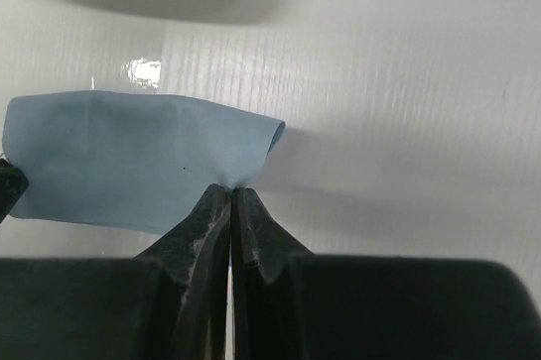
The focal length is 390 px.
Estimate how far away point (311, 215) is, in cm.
21.7
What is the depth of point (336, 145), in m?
0.21
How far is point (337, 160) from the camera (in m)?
0.21
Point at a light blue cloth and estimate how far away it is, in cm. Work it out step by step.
Position in the image: (113, 160)
Edge pixels: (132, 228), (147, 95)
Size in the image = √((147 − 132)² + (228 − 95)²) = 134 px
Physical size ≈ 6.3 cm
Depth = focal length × physical size ÷ size in the image = 390 × 6.3 ÷ 134 = 18.3 cm
